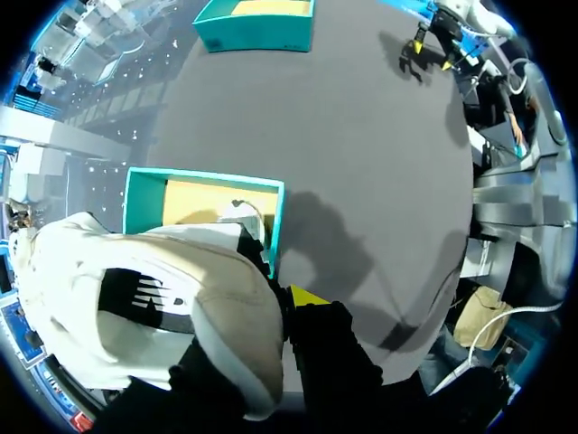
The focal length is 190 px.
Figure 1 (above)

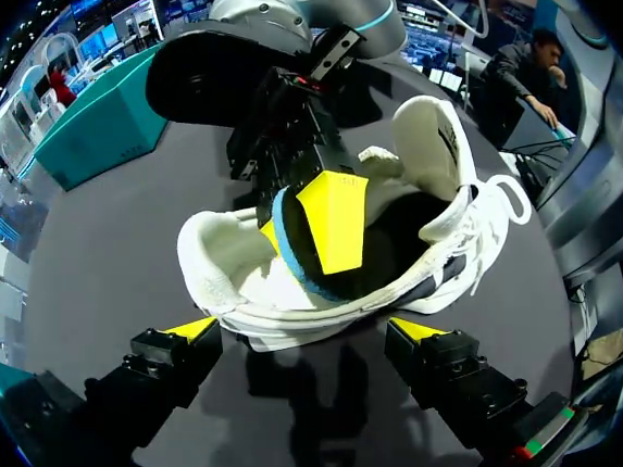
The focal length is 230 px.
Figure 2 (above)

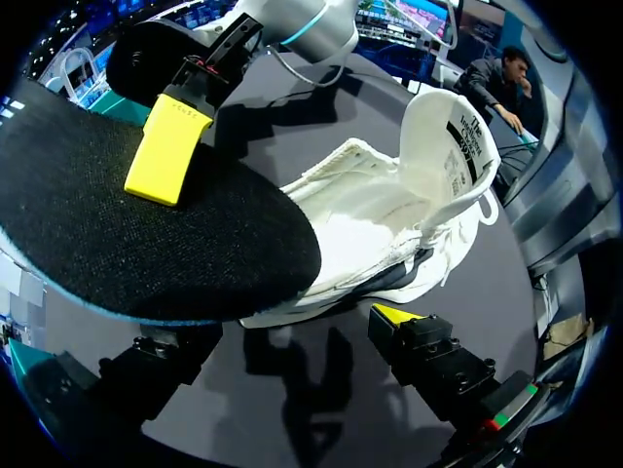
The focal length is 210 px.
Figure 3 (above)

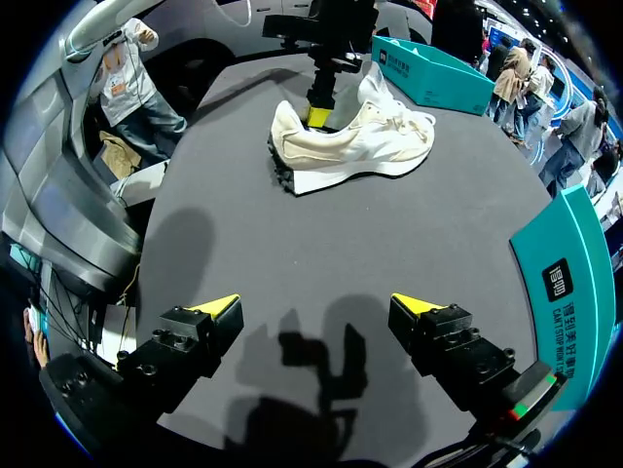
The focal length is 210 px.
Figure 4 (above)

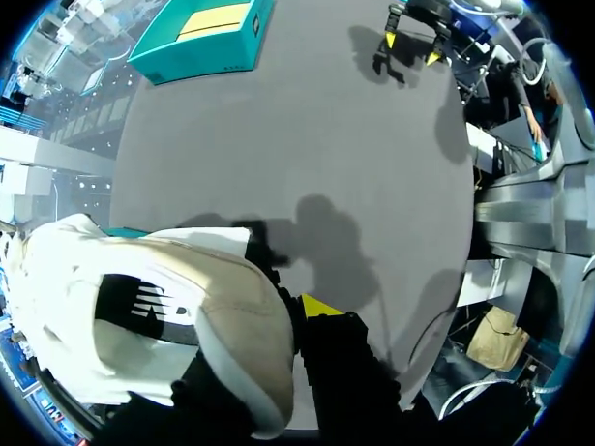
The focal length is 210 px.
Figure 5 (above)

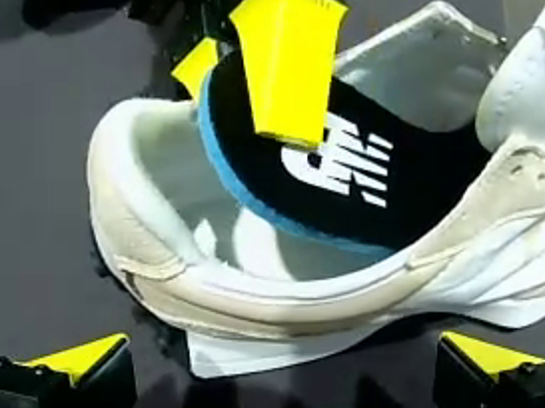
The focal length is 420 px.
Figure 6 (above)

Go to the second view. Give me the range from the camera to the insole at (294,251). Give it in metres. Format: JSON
{"result_m": 0.105}
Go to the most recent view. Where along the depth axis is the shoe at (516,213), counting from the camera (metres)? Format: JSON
{"result_m": 0.107}
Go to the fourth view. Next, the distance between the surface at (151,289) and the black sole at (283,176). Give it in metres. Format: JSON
{"result_m": 0.260}
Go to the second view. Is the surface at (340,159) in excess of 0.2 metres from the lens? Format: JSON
{"result": false}
